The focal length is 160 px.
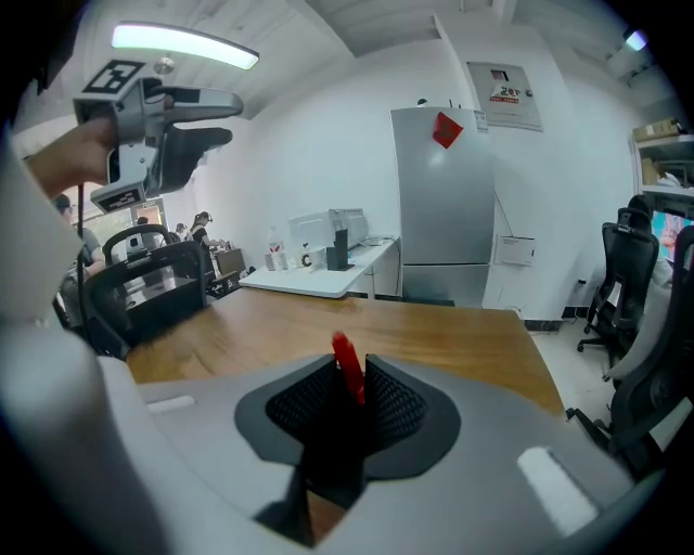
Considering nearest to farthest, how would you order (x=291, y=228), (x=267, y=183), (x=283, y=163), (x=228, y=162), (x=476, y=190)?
1. (x=476, y=190)
2. (x=291, y=228)
3. (x=283, y=163)
4. (x=267, y=183)
5. (x=228, y=162)

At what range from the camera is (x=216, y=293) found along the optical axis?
135.2cm

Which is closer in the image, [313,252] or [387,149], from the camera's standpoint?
[313,252]

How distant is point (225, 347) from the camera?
299 mm

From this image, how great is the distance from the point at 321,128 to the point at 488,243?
175.1 centimetres

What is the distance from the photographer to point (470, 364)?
202mm

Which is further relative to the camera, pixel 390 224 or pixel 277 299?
pixel 390 224

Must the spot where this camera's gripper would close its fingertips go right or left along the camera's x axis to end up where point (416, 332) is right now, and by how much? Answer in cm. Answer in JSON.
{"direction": "right", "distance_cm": 14.2}

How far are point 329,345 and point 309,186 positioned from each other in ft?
5.726

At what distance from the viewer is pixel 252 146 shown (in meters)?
1.766

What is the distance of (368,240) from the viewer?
1.172m

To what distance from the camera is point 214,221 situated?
9.562 ft

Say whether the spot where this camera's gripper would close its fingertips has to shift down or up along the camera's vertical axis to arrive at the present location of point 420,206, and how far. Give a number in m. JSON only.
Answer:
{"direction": "up", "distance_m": 0.393}

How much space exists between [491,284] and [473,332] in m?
1.097

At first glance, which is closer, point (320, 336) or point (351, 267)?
point (320, 336)

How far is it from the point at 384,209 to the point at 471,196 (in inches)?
31.48

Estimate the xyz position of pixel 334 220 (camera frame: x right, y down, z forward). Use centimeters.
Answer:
(-6.9, -27.4, 78.8)

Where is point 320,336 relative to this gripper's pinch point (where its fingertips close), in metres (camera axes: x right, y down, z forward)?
(-0.050, 0.073, 0.216)

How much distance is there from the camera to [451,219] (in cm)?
70.9

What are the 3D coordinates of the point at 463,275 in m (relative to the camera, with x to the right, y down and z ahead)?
(0.629, 0.002, 0.789)

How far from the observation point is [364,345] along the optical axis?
28.4 centimetres

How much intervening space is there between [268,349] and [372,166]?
4.958ft

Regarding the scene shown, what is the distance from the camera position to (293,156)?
5.100 feet

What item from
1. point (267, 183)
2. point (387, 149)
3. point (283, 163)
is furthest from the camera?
point (267, 183)

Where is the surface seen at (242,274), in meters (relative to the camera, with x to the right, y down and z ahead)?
(-1.824, -0.013, 2.534)

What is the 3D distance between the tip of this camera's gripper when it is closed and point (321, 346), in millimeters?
209

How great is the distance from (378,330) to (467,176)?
830 millimetres
